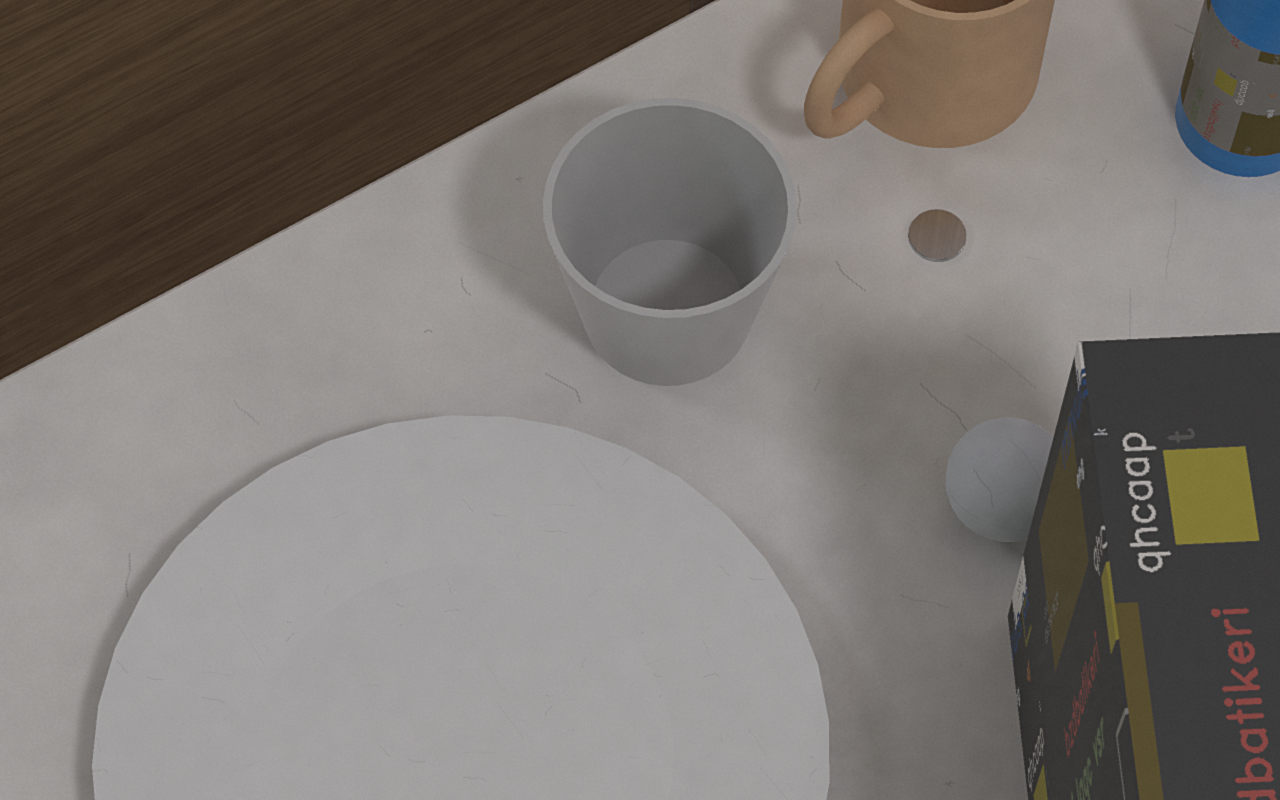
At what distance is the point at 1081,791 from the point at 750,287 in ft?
0.715

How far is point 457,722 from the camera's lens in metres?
1.135

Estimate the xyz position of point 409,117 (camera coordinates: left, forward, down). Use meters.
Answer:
(0.132, 1.937, -0.162)

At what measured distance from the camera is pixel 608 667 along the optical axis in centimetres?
114.4

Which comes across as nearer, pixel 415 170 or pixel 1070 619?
pixel 1070 619

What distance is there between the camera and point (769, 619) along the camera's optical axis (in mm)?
1142

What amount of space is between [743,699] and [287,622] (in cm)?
15.8

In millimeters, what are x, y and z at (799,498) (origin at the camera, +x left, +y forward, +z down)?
(-56, 1177, 34)

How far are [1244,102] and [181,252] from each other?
0.862 metres

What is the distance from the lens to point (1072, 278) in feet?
3.994

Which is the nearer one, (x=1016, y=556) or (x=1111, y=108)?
(x=1016, y=556)

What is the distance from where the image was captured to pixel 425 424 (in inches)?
46.19

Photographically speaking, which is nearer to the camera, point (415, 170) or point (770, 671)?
point (770, 671)

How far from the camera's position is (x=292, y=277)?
1.216 metres

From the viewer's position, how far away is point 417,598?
1155mm

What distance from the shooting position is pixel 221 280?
1216 mm

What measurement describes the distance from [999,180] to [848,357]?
93 mm
